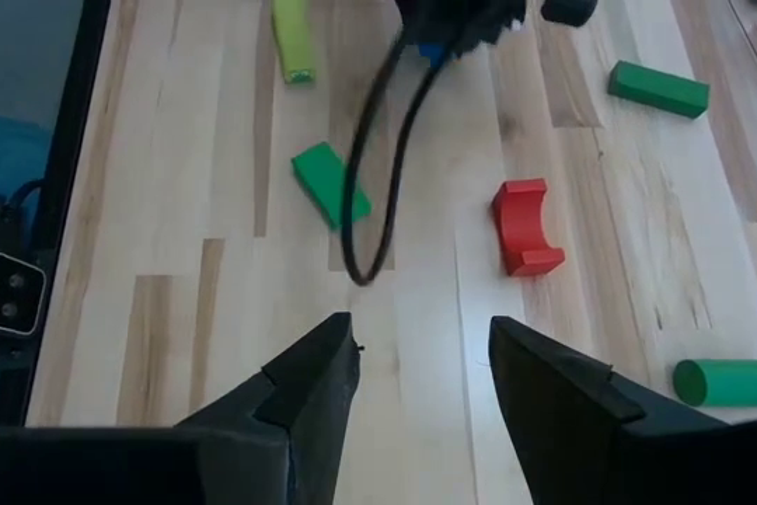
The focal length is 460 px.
vertical aim offset for the green cylinder, gripper frame: down 11.2 centimetres
approach-axis distance from the gripper tips to the green bar near (656, 89): 28.5 centimetres
range to the red arch block near (532, 258) from gripper tips: 20.1 centimetres
planar TCP move to the green bar near (656, 89): right 20.7 centimetres, then up 5.3 centimetres
the green cylinder forward distance from tips along the gripper's pointing direction: 13.0 centimetres
lateral gap from the fingertips to the green cylinder: right 18.9 centimetres
